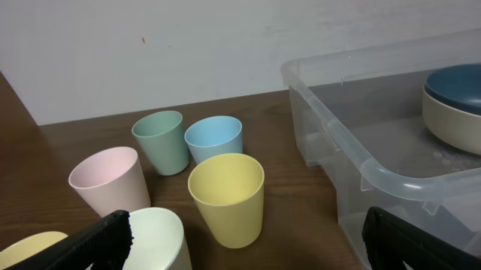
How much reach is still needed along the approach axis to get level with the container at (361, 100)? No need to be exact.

12 inches or so.

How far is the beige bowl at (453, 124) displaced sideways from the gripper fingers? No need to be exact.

That's 11 inches to the right.

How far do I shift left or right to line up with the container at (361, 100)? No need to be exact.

Looks like 8 inches to the right.

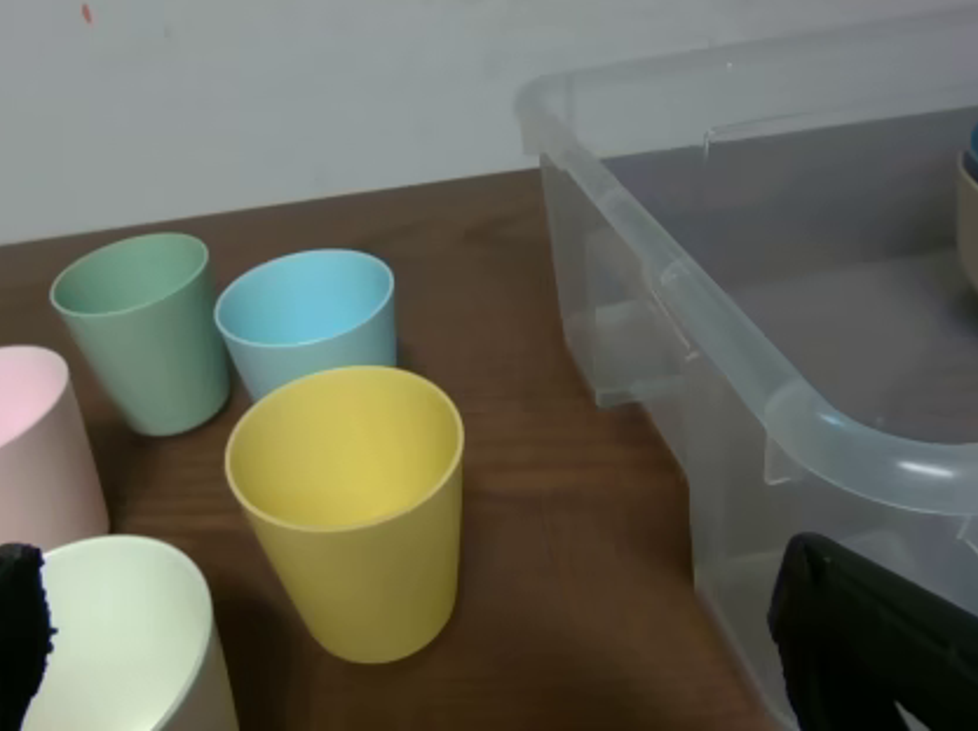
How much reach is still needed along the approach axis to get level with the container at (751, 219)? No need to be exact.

12 inches or so.

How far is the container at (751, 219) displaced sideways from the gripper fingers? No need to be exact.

That's 7 inches to the right.

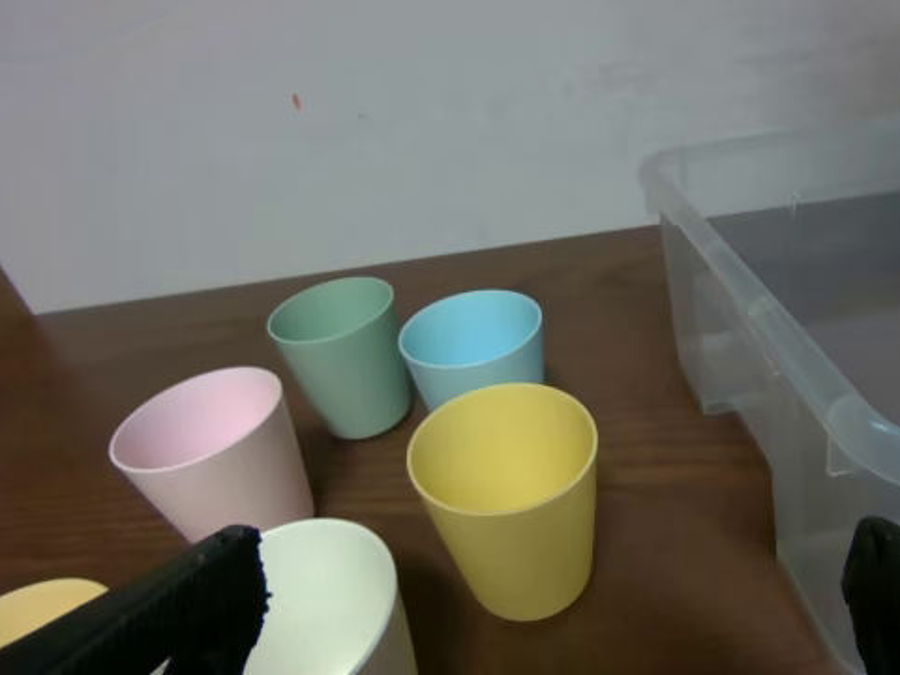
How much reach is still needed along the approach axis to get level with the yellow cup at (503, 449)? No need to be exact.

6 inches or so.

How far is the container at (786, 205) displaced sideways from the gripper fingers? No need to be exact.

That's 6 inches to the right.

